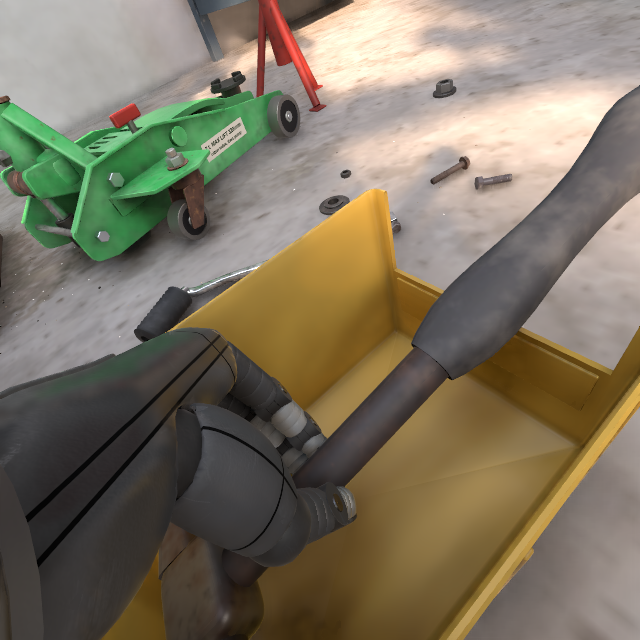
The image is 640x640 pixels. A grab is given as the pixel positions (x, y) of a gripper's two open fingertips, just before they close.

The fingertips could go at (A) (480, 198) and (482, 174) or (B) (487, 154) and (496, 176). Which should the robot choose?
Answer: A

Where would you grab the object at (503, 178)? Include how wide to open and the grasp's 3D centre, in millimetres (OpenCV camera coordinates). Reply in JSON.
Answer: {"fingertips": [[483, 173], [488, 198]], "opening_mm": 55, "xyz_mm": [181, -147, 382]}

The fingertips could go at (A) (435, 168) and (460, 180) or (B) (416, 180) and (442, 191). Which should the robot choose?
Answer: A

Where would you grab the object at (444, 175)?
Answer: [[438, 165], [462, 182]]

